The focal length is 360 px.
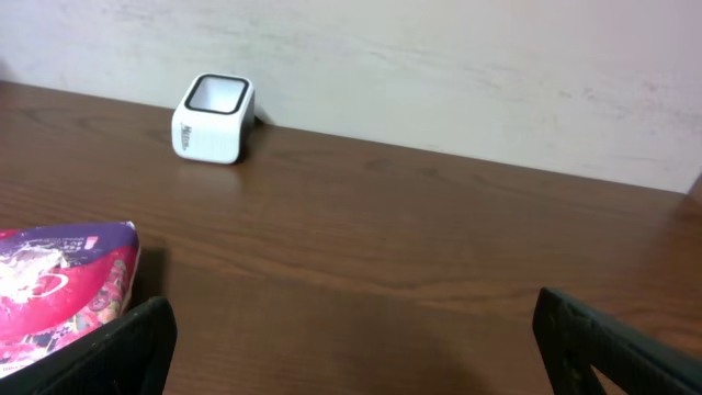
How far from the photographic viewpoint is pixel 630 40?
1.657ft

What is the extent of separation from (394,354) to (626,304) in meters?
0.260

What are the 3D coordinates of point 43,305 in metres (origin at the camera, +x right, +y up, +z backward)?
(-0.173, -0.062, -0.200)

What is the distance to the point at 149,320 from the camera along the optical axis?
0.081 metres

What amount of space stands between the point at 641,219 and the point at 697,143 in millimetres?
194

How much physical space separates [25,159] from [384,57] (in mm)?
491

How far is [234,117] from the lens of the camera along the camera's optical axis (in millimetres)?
457

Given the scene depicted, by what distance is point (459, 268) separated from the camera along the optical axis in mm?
369

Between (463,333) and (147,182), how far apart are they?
0.381 meters

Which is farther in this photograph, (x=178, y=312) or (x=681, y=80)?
(x=681, y=80)

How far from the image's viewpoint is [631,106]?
1.806 feet

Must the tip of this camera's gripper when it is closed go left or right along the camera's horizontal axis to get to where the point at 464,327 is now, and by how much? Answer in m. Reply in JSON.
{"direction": "right", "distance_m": 0.101}

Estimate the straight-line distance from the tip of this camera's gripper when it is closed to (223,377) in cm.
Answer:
19.1

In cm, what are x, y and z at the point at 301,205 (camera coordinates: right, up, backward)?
(-5.6, -1.2, -42.5)

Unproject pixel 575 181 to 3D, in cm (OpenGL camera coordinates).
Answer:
(38.3, 2.4, -59.5)

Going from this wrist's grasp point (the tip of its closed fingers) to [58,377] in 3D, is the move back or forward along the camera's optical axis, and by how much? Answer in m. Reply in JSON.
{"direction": "back", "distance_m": 0.038}

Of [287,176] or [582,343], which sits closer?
[582,343]

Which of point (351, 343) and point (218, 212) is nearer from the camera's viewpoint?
point (351, 343)

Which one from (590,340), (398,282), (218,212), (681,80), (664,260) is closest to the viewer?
(590,340)

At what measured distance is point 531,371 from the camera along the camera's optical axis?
0.276 meters

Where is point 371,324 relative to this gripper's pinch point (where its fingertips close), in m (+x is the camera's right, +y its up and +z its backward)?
(0.020, -0.071, -0.200)

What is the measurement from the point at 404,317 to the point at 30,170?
0.453m

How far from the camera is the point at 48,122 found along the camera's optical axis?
0.516 meters

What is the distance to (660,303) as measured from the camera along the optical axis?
365 mm

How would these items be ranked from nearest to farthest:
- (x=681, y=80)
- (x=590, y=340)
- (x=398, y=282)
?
(x=590, y=340) → (x=398, y=282) → (x=681, y=80)

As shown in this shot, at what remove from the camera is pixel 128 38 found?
0.563 meters

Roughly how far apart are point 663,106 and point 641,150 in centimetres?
7.4
